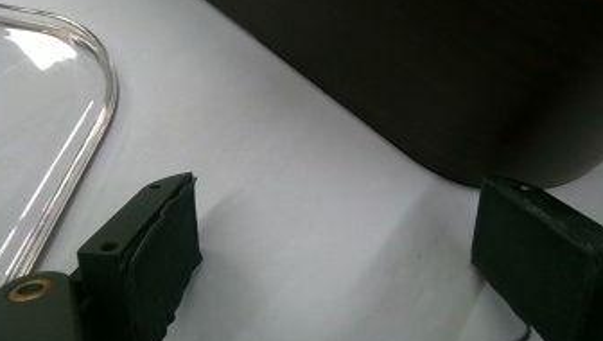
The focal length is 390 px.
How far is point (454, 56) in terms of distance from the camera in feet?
0.275

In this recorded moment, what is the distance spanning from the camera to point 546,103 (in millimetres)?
80

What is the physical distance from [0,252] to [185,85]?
0.234ft

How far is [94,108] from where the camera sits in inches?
4.94

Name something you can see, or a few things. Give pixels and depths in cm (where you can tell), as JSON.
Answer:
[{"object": "clear lid", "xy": [0, 113]}, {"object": "brown tray", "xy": [480, 70], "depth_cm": 8.2}]

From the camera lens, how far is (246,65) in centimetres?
13.6

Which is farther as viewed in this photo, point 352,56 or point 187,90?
point 187,90

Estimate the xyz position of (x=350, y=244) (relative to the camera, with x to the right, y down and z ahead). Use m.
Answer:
(0.013, 0.020, 0.105)

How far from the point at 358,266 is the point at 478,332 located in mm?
33

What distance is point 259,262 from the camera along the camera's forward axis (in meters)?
0.102

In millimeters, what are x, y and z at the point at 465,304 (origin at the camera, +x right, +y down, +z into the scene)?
(42, 34, 98)

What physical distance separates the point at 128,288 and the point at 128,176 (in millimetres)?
61

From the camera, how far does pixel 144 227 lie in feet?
0.220

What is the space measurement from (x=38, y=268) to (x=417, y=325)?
9.8cm

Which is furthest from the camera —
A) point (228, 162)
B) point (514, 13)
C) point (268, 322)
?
point (228, 162)

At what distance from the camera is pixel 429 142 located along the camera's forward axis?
0.107 m

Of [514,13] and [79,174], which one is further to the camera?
[79,174]

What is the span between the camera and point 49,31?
5.58 inches
